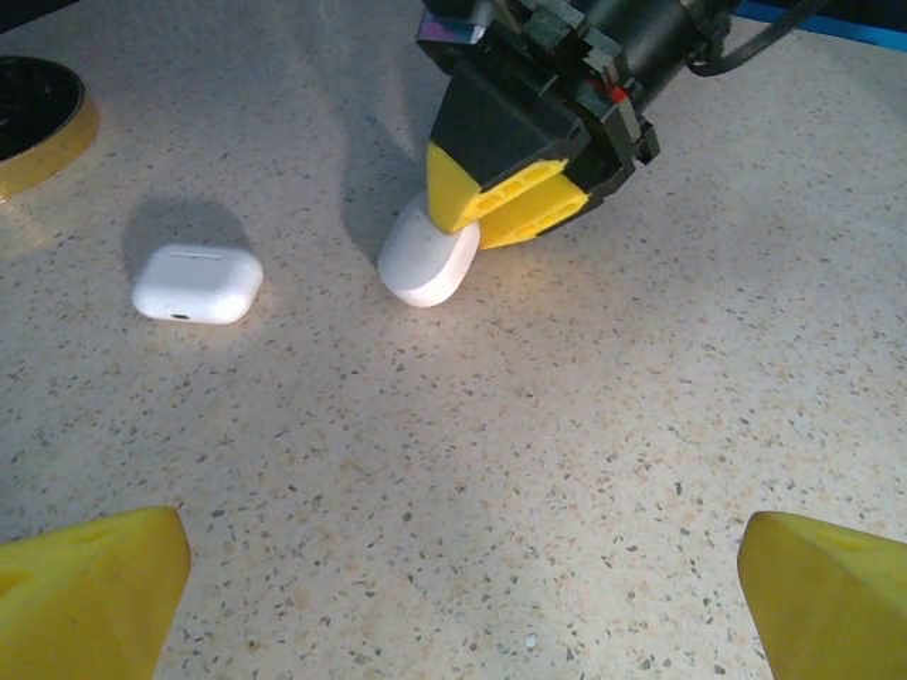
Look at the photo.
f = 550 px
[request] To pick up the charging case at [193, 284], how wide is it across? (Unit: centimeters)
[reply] 5.7
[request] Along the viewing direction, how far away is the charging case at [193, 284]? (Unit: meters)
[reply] 0.261
